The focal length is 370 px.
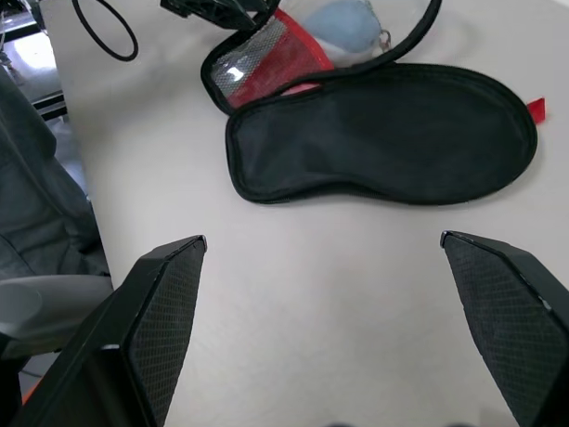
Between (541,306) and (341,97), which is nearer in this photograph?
(541,306)

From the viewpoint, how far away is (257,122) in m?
0.334

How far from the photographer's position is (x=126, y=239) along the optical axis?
0.290 m

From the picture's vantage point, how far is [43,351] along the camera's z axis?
41.4 centimetres

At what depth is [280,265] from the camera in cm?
25.6

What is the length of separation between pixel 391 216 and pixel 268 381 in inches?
5.50

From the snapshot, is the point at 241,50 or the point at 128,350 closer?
the point at 128,350

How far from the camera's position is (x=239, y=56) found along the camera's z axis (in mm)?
384

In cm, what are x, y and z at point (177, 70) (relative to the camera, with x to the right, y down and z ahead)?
(-11.7, -15.8, 40.3)

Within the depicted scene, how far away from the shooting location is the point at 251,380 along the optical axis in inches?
8.58

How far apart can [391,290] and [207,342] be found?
12.2 centimetres

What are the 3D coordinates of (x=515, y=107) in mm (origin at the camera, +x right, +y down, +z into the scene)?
(194, -89, 307)

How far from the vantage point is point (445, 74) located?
1.103 feet

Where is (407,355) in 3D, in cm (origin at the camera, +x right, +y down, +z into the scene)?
(7.2, 8.3, 21.6)

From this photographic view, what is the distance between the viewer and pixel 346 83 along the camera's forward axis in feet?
1.129

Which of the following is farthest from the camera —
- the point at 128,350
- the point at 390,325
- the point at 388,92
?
the point at 388,92

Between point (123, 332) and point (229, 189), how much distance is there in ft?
0.812

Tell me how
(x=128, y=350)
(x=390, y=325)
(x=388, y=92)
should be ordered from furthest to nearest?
(x=388, y=92) > (x=390, y=325) > (x=128, y=350)

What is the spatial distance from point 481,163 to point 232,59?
261 mm

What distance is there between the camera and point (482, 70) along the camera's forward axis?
1.155 feet

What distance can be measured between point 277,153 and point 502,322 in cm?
25.4

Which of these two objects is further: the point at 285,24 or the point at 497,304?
the point at 285,24

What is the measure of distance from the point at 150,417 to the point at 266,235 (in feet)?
0.680
